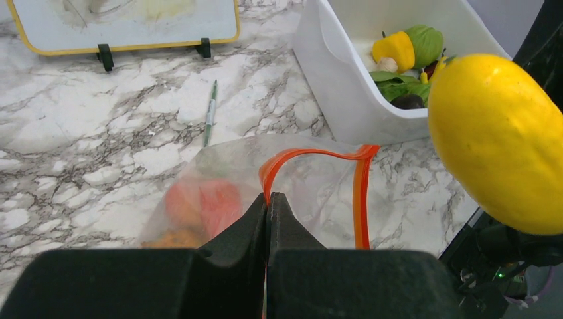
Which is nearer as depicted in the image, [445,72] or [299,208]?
[445,72]

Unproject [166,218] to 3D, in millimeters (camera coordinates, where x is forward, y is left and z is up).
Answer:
(353, 145, -68)

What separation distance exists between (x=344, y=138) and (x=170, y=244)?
30.7 cm

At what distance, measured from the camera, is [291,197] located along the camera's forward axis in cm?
42.8

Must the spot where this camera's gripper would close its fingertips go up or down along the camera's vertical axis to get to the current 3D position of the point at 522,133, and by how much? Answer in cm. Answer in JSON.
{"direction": "up", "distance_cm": 3.1}

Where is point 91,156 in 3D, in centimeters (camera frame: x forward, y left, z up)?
(35.5, 24.0, 0.8)

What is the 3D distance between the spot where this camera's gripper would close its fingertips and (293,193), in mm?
283

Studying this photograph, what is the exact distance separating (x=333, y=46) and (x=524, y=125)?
34.0cm

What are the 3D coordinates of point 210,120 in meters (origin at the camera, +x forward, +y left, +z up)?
(0.430, 0.111, 0.064)

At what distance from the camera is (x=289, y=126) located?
48.6 centimetres

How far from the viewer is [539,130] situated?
124 mm

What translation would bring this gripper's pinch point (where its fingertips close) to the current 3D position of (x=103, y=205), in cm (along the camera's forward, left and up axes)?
(18.6, 20.5, -3.1)

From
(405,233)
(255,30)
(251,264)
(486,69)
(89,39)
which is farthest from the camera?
(255,30)

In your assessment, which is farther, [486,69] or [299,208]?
[299,208]

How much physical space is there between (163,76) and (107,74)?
75mm

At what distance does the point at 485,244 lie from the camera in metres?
0.483

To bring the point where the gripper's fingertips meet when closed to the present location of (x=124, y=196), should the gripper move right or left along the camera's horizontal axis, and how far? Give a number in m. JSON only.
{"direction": "left", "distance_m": 0.187}

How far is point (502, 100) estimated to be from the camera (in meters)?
0.125

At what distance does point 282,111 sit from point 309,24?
0.501 feet

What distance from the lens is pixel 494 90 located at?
0.126m

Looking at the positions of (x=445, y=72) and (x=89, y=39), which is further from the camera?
(x=89, y=39)

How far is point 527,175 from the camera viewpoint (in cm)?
13.4

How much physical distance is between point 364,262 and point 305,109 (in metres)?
0.495

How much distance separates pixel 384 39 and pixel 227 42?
0.337 meters

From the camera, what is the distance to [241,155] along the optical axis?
42.5cm

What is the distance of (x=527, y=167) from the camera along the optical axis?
131mm

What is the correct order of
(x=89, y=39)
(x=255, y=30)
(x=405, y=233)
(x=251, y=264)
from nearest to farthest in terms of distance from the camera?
1. (x=251, y=264)
2. (x=89, y=39)
3. (x=405, y=233)
4. (x=255, y=30)
